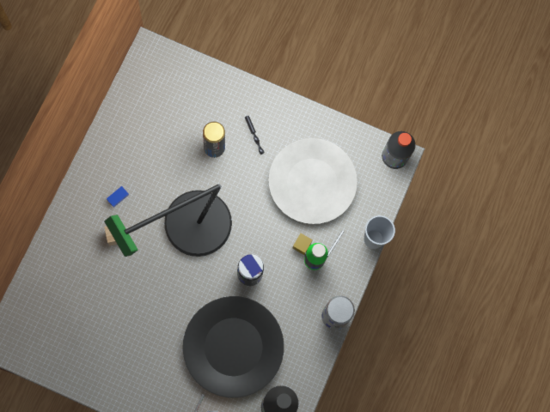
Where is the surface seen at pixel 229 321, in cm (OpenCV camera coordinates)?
(-10.9, 27.5, 243.9)

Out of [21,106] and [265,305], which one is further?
[21,106]

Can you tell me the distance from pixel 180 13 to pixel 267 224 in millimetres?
1137

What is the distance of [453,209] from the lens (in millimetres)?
3255

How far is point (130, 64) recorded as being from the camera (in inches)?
101.60

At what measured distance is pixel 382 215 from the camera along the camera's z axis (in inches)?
94.81

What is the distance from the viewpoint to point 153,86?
2.57m

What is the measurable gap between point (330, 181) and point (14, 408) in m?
1.24

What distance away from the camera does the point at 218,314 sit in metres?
2.44

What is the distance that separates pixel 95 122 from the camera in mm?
2542

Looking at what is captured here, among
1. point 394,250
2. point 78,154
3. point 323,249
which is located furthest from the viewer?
point 394,250

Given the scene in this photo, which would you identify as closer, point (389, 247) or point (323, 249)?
point (323, 249)

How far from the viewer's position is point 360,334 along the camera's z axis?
3.15 meters

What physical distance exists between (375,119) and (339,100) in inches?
5.28

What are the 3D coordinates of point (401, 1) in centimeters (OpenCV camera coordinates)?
(42.1, -68.1, 341.3)

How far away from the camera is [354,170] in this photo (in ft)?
8.26

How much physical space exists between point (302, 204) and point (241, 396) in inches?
19.17
